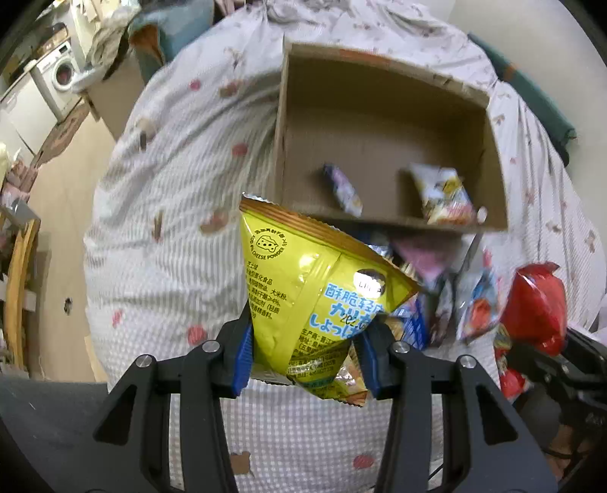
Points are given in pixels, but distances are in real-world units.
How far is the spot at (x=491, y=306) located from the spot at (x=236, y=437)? 11.7 inches
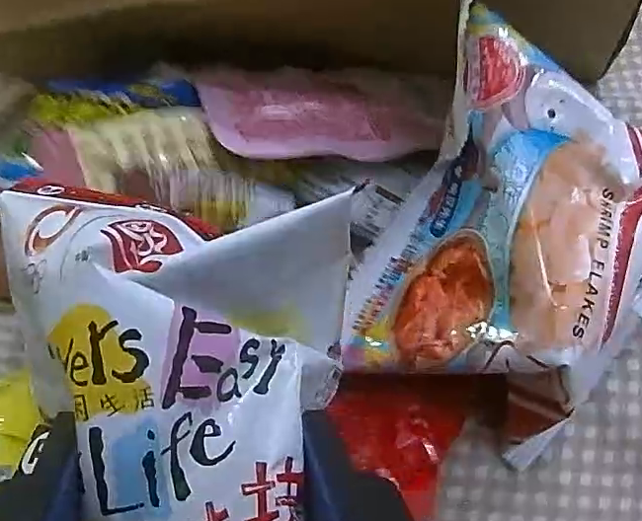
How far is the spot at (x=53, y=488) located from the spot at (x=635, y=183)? 6.3 inches
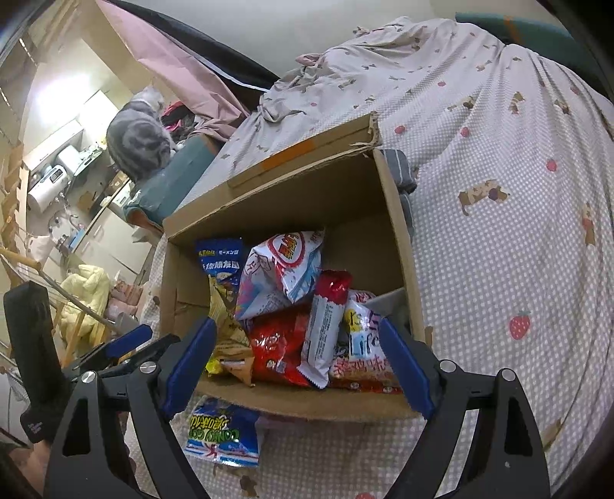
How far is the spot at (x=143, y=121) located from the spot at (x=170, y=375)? 27.6 inches
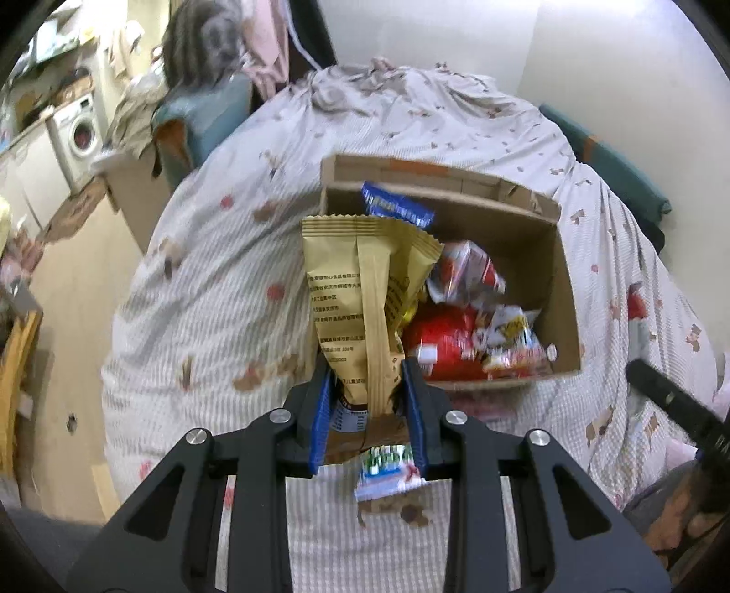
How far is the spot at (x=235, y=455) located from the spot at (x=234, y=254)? 13.4 inches
